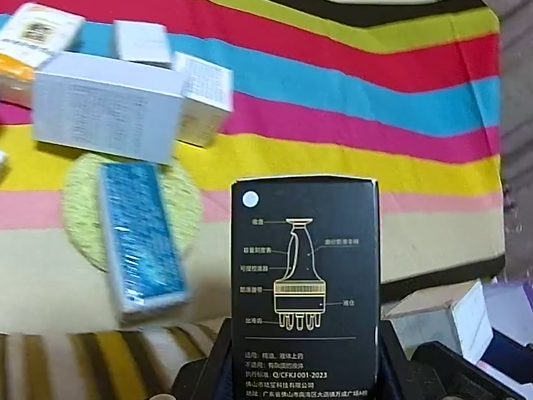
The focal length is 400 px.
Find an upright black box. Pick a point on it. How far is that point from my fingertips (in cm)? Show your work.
Where the fingertips would meet: at (304, 330), depth ~ 13.1 cm
Upright black box: at (305, 328), depth ~ 9.5 cm
Forward = object depth - fingertip depth = 9.5 - 13.1 = -3.6 cm
Right of the fingertips ~ 0.0 cm
Down from the fingertips ~ -1.0 cm
Distance = sqrt(forward**2 + right**2 + down**2) = sqrt((-3.6)**2 + 0.0**2 + (-1.0)**2) = 3.7 cm
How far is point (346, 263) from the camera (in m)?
0.10
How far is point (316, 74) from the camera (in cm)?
37.6
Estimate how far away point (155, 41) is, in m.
0.21
